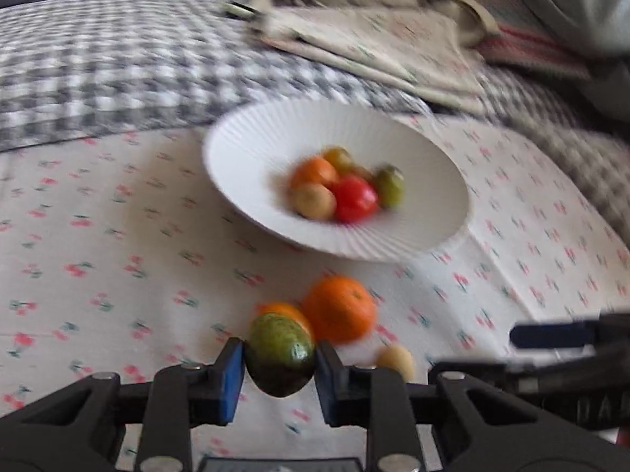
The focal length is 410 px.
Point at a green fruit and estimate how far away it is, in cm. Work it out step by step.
Location: (388, 183)
Endpoints: (388, 164), (388, 209)
Size in the image = 209 − 164 = 45 px
Physical size ≈ 3.5 cm
Distance = focal length × physical size / size in the image = 410 × 3.5 / 45 = 31.9 cm
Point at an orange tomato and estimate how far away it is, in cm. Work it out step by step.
Location: (337, 305)
Endpoints: (324, 278), (355, 340)
Size in the image = √((355 − 324)² + (340 − 278)²) = 69 px
Physical size ≈ 4.0 cm
Distance = focal length × physical size / size in the image = 410 × 4.0 / 69 = 23.8 cm
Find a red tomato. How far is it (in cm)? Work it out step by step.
Location: (355, 195)
Endpoints: (350, 174), (359, 221)
Size in the image = √((359 − 350)² + (221 − 174)²) = 48 px
Physical size ≈ 3.7 cm
Distance = focal length × physical size / size in the image = 410 × 3.7 / 48 = 31.6 cm
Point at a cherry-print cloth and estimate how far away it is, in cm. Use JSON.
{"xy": [8, 276], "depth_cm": 23.7}
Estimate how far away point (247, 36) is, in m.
0.460
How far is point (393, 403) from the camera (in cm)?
8.3
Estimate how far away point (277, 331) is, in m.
0.142
